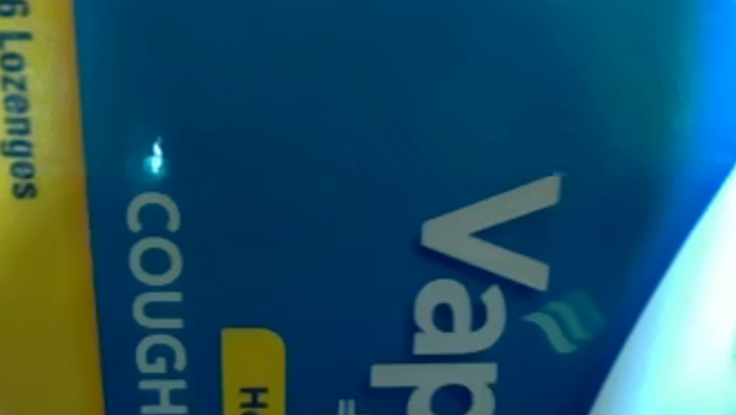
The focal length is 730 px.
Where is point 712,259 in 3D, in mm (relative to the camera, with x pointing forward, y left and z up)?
(64, -30, -4)

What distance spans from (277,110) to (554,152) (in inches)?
0.87

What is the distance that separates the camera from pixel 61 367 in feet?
0.202

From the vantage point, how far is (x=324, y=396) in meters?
0.065

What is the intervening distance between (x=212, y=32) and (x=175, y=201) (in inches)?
0.54

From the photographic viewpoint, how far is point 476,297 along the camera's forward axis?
2.46 inches

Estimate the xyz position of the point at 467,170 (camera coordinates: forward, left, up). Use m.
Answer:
(0.058, -0.008, 0.003)

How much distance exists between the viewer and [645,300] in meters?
0.065

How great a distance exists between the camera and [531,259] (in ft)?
0.202

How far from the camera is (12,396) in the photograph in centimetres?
6.3

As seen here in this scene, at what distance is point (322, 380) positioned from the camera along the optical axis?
64 mm

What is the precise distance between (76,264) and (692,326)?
53 millimetres

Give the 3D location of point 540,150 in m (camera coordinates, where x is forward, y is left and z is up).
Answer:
(0.058, -0.014, 0.005)

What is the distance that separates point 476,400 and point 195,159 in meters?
0.033

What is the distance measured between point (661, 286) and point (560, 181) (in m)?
0.014

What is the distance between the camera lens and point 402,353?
6.4 cm

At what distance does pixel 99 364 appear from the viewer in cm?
6.2
